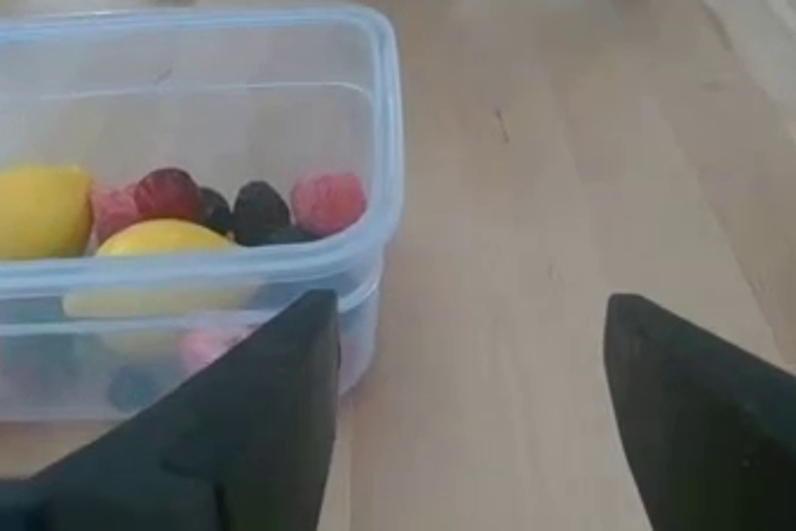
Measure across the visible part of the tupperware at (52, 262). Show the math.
Actual size ≈ 13.0 cm
Edge pixels: (38, 19), (61, 416)
Apparent size = √((61 - 38)² + (416 - 19)²) = 398 px
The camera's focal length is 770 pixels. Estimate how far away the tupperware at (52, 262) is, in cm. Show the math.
Depth = focal length × actual size / apparent size = 770 × 13.0 / 398 = 25.2 cm
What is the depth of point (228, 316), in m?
0.18
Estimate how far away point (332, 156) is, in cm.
28.4
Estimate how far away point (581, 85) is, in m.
0.35
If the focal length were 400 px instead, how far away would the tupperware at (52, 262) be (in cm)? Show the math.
Depth = focal length × actual size / apparent size = 400 × 13.0 / 398 = 13.1 cm
